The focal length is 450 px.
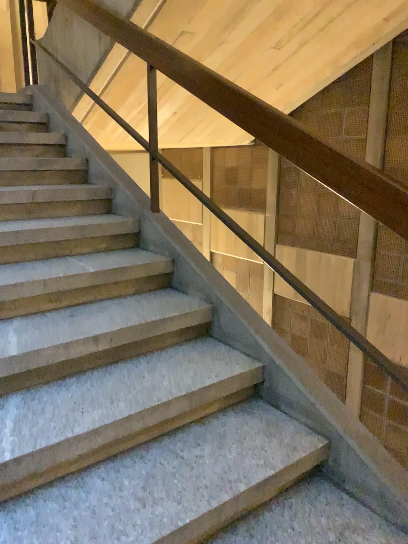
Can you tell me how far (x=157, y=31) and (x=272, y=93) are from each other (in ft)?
4.61

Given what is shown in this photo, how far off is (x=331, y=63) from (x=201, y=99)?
2354 millimetres

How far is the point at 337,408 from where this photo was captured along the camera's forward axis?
157 centimetres

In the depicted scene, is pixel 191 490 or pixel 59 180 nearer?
pixel 191 490

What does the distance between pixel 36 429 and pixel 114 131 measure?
2.74 meters

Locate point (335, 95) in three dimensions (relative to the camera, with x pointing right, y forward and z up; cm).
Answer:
(124, 422, 159)

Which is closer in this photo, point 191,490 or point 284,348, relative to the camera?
point 191,490

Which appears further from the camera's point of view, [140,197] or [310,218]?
[310,218]

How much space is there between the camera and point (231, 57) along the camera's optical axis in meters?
3.26

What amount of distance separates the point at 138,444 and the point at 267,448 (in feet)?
1.40

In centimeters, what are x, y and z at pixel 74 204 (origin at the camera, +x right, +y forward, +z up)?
(-72, 253, 35)

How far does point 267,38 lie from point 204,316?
219 centimetres

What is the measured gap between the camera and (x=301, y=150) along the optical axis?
1.52 meters

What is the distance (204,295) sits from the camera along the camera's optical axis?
2027 millimetres

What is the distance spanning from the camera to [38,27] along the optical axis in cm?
344

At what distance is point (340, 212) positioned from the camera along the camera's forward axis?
435 cm

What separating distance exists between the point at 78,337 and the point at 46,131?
192cm

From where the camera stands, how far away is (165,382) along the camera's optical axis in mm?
1608

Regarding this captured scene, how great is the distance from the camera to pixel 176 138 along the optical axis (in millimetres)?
4137

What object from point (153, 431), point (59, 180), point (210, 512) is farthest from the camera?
point (59, 180)

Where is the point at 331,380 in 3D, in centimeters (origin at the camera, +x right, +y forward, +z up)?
(132, 464, -117)

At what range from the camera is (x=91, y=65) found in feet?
10.2

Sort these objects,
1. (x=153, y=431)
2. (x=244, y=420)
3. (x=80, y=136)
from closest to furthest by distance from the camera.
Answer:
1. (x=153, y=431)
2. (x=244, y=420)
3. (x=80, y=136)
